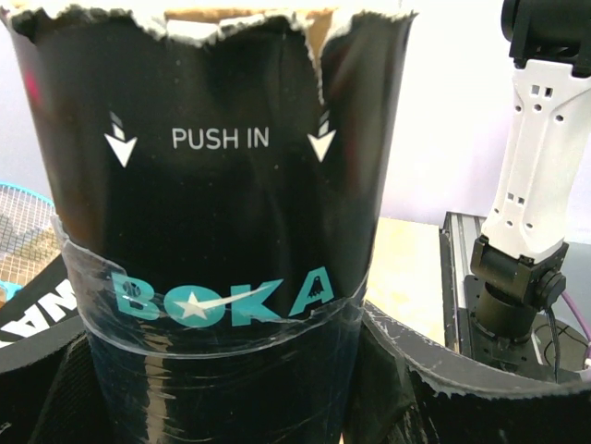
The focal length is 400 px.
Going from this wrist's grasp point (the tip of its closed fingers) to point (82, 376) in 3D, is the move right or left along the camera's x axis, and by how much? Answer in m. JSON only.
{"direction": "left", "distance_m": 0.029}

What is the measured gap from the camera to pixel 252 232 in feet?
0.200

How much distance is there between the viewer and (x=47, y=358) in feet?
0.241

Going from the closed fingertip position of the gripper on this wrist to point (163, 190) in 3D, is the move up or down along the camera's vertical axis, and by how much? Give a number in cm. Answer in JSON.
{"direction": "up", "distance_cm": 3.1}

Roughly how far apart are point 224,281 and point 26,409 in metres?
0.042

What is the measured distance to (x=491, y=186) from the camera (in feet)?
2.431

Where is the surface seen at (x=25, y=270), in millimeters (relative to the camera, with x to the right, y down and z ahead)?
(-385, 69, 532)

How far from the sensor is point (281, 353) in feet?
0.241

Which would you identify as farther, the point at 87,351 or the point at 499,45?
the point at 499,45

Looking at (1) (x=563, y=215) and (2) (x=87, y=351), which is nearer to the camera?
(2) (x=87, y=351)

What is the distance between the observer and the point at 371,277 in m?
0.622

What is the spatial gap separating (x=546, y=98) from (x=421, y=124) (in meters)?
0.388

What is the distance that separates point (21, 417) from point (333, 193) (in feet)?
0.212

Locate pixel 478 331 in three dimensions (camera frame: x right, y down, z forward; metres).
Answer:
(0.228, 0.137, 0.511)

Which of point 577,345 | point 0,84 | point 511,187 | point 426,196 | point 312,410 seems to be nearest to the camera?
point 312,410

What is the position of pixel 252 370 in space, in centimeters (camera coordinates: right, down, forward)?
(-0.8, 2.7, 7.2)

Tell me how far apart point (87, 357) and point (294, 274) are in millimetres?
55

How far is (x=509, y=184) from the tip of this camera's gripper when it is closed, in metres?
0.339

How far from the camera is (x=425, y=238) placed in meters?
0.726

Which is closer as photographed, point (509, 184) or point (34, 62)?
point (34, 62)

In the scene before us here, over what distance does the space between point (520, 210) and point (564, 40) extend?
0.151 meters

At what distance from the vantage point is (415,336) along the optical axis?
3.88 inches

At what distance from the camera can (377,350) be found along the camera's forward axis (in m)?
0.095

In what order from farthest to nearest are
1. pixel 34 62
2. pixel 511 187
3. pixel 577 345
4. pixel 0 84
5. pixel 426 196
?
pixel 426 196 > pixel 0 84 > pixel 577 345 > pixel 511 187 > pixel 34 62

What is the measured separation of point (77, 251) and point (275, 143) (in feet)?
0.129

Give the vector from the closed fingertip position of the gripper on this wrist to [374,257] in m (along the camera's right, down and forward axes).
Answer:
(0.148, 0.032, 0.521)

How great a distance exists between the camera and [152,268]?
0.201 feet
